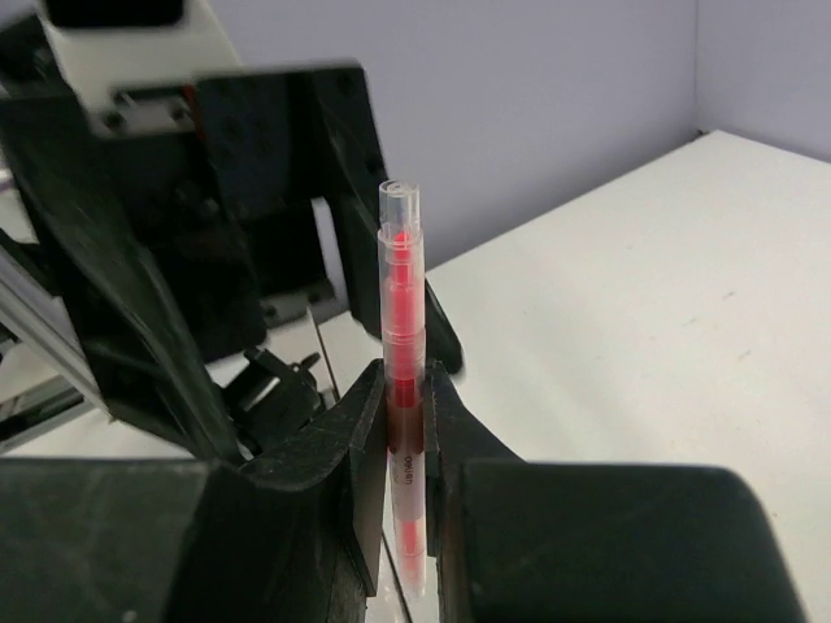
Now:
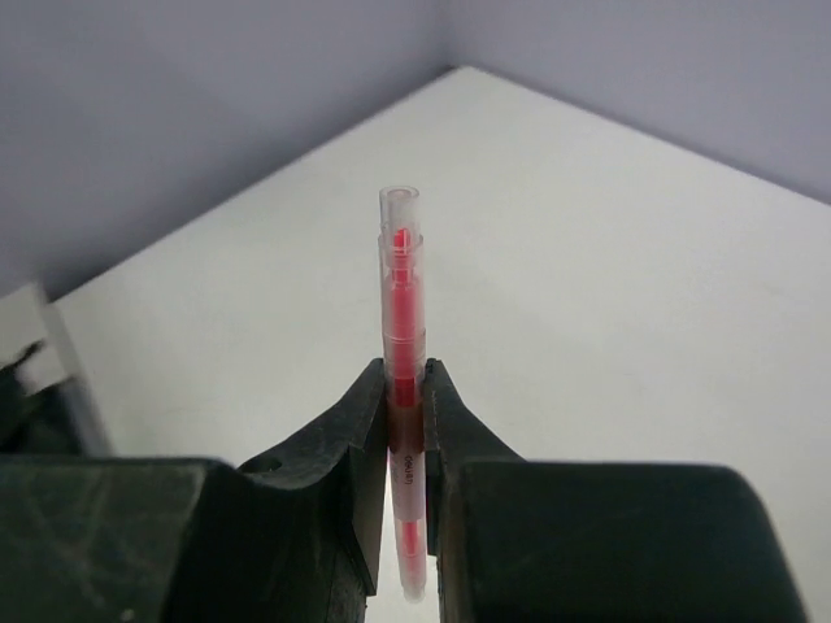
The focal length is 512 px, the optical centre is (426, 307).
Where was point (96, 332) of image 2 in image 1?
[353, 354]
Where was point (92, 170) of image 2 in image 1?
hidden
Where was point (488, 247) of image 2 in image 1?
[743, 314]
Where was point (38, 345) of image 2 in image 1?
[315, 357]
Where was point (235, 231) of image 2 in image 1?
[475, 278]
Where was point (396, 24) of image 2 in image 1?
[645, 91]
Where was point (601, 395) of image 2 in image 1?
out of view
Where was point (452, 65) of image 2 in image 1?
[703, 130]
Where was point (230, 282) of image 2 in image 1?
[469, 323]
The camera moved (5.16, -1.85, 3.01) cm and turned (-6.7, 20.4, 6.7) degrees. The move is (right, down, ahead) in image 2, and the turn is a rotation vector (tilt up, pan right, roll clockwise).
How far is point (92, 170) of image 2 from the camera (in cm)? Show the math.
Match in image 1: hidden, so can't triangulate
Estimated depth ≈ 61.0 cm
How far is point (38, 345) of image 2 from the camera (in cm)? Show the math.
Match in image 1: (315, 357)
Lens distortion: small
Corrected for the turn = (315, 357) rotated by (6.7, -20.4, -6.7) degrees = (104, 326)
Shift in x = 104 − 38 = 66 px
Pixels from centre = 104 − 426 = -322 px
Depth = (focal length × move right − pixels from centre × move ahead) / shift = (512 × 5.16 − (-322) × 3.01) / 66 = (2641.92 − (-969.22)) / 66 = 3611.14 / 66 = 54.7 cm
